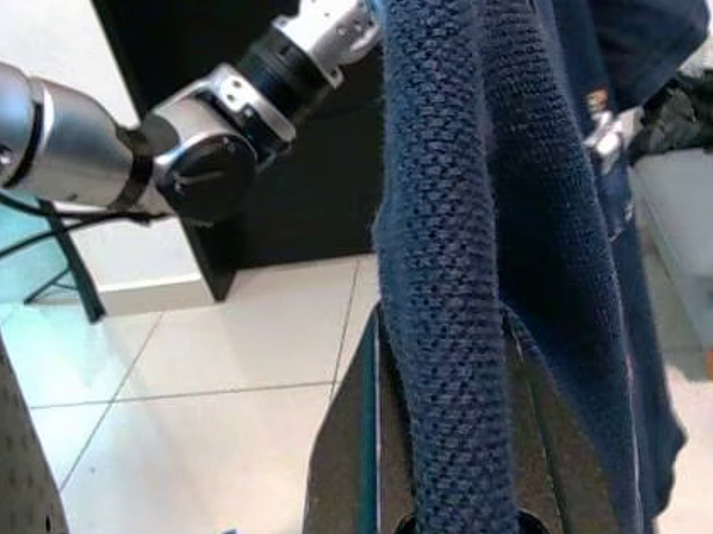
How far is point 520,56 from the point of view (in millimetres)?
92

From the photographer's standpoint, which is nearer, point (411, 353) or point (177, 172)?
point (411, 353)

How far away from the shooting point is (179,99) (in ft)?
1.385

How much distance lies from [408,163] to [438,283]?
0.012 m

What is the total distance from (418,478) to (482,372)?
0.040ft

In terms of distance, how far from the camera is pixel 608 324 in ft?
0.356

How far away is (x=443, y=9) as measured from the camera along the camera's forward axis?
0.068 meters

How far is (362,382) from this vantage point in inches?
3.18

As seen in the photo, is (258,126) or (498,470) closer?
(498,470)

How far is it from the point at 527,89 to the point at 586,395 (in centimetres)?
5.1

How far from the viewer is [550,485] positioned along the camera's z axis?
0.068 m

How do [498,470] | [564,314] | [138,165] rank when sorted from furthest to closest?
[138,165] > [564,314] > [498,470]

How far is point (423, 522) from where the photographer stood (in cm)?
6.7

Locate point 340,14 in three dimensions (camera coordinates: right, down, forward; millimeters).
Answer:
(-10, -158, 412)

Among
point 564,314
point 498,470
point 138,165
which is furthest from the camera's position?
point 138,165

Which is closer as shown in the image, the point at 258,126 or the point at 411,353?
the point at 411,353

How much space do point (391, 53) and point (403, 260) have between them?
2.2cm

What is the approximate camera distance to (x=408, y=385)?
0.070m

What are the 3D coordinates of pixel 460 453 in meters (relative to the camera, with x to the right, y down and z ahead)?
(0.010, 0.018, 0.066)

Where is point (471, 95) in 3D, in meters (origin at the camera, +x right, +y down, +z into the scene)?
(0.012, -0.017, 0.067)

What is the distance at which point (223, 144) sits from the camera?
410mm

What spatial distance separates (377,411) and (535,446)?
0.055ft
